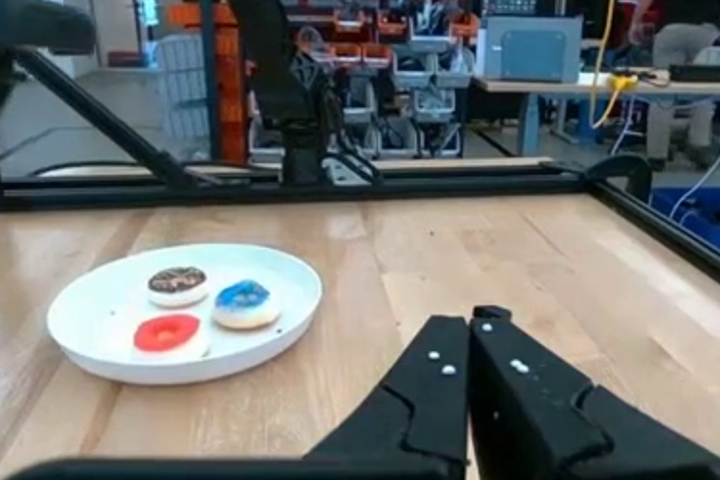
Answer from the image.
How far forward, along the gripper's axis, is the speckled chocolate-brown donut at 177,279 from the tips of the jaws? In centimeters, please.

34.6 cm

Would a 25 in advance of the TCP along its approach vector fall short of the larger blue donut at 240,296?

no

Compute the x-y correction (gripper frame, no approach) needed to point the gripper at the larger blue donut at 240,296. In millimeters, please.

left by 132 mm and down by 159 mm

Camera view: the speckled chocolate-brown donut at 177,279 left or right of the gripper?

left

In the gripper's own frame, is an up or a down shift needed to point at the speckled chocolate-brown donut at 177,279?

down

